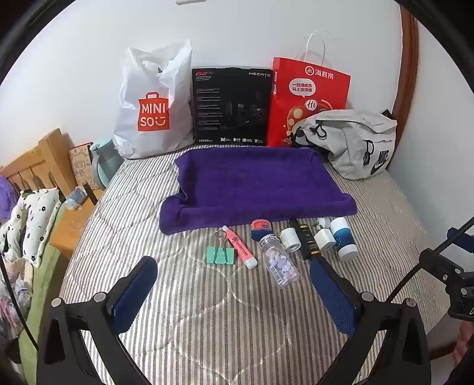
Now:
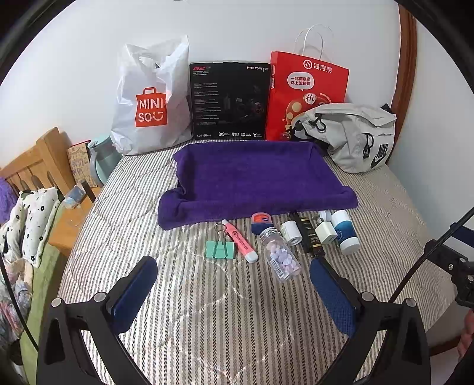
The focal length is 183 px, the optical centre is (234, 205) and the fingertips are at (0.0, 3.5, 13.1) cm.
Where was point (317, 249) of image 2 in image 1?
[315, 256]
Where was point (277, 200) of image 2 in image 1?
[277, 206]
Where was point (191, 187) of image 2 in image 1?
[192, 193]
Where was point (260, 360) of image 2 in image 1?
[258, 363]
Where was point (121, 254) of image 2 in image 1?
[123, 258]
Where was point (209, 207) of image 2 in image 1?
[210, 213]
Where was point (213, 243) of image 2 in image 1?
[213, 249]
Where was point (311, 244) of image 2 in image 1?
[310, 251]
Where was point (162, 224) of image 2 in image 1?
[163, 230]
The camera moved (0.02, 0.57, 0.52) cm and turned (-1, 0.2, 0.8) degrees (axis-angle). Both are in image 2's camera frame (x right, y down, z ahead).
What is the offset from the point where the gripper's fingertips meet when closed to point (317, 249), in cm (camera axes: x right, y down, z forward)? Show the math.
Match in image 1: (315, 256)
Lens distortion: too large to triangulate
Depth by eye ≈ 26.4 cm
Right of the camera ≈ 13.3 cm
Down from the camera ≈ 7.1 cm
From the fingertips = (right, down, depth) − fingertips = (13.3, 7.1, 26.4) − (0.0, 3.5, 13.1) = (13.3, 3.6, 13.3) cm
Between the fingers? no
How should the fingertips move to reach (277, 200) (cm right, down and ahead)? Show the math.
Match in image 1: (277, 206)
Lens distortion: small
Corrected for the turn = (277, 206) rotated by (1, -0.2, -0.8) degrees = (276, 202)
Shift in y = 202 − 200 = 2 px, too small to triangulate
Depth by eye ≈ 30.2 cm
Right of the camera ≈ 7.4 cm
Down from the camera ≈ -0.9 cm
From the fingertips = (right, down, depth) − fingertips = (7.4, -0.9, 30.2) − (0.0, 3.5, 13.1) = (7.4, -4.4, 17.1) cm
Between the fingers? no
